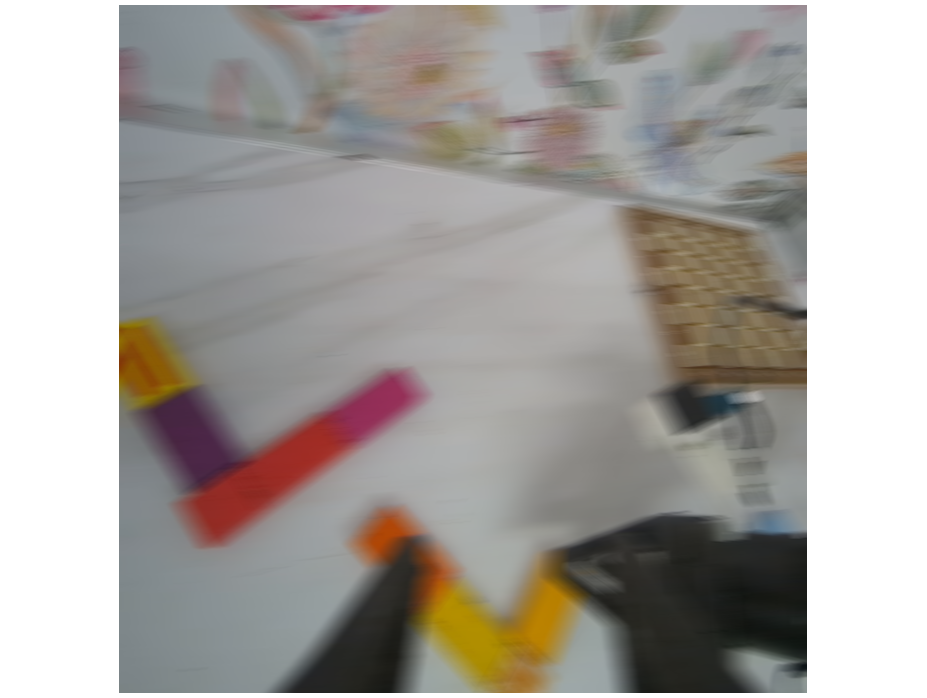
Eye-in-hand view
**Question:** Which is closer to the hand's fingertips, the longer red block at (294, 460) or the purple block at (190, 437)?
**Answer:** longer red block

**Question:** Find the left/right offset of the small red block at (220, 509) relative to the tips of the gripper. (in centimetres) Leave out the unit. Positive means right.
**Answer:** -17.7

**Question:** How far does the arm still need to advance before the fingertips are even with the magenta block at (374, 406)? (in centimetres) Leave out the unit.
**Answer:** 17.2

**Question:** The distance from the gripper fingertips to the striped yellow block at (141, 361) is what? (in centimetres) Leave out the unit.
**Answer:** 28.8

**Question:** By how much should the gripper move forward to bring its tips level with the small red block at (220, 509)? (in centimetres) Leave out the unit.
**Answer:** 9.9

